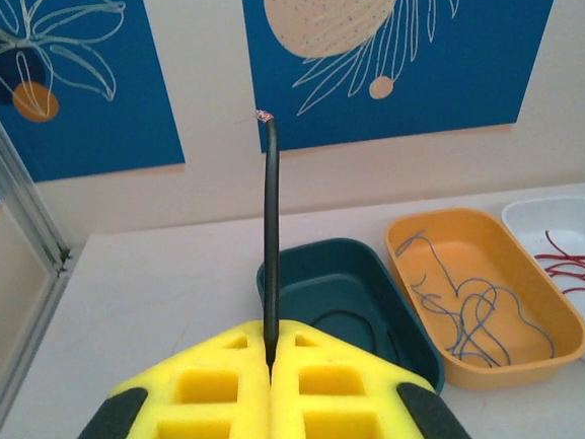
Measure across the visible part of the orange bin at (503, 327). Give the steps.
True size ≈ 24.2 cm
Opposite edges: (443, 210), (531, 381)
Size in pixels = √((531 - 443)² + (381 - 210)²) = 192 px
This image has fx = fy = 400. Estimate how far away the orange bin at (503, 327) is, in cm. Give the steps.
Depth = focal length · true size / size in pixels = 400 · 24.2 / 192 = 50.4 cm
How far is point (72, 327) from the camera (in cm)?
56.3
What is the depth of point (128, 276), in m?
0.633
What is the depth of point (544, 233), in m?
0.601
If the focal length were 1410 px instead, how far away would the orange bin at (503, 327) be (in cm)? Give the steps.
Depth = focal length · true size / size in pixels = 1410 · 24.2 / 192 = 177.7 cm
